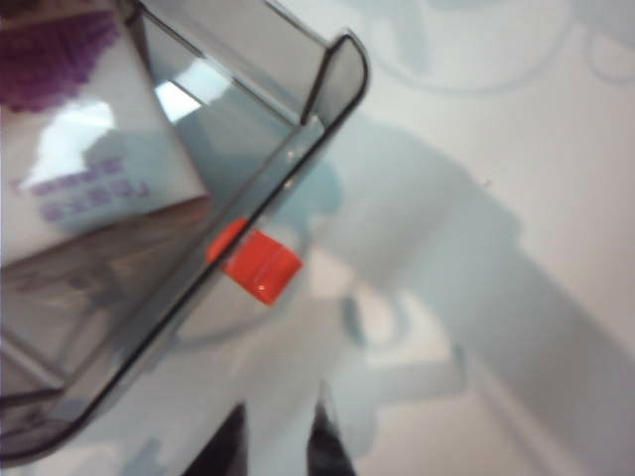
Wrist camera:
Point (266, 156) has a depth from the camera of 22.2 centimeters.
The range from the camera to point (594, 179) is 26.5 centimeters.
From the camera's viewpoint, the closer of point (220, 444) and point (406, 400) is point (220, 444).
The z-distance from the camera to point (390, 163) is 23.7 centimeters.
